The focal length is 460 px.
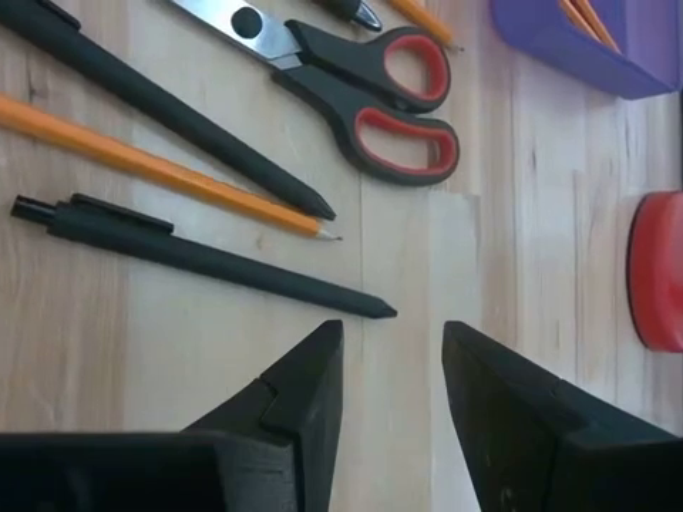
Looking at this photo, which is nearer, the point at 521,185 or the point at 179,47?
the point at 179,47

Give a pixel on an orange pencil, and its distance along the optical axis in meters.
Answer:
(108, 142), 0.139 meters

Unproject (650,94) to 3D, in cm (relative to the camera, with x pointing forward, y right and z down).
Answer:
(35.6, 24.4, -12.7)

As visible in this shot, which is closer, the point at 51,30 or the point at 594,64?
the point at 51,30

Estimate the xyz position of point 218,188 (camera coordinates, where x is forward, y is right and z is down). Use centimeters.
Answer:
(15.9, -4.2, -2.3)

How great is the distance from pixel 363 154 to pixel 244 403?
0.146m

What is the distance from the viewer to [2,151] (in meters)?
0.127

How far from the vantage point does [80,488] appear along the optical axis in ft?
0.120

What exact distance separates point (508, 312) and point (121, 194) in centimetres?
21.9

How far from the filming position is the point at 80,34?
5.26 inches

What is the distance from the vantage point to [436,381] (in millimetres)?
233

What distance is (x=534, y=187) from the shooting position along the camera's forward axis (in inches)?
11.59

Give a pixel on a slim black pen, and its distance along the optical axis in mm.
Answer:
(202, 256), 154 mm

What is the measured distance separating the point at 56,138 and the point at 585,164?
33.6cm

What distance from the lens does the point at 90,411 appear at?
0.138m

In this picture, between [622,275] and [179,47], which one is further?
[622,275]

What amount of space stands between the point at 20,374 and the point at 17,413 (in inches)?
0.41

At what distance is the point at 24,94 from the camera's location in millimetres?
130

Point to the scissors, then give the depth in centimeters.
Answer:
(364, 98), 19.4 centimeters

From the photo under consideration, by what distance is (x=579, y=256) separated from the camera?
33.1 centimetres
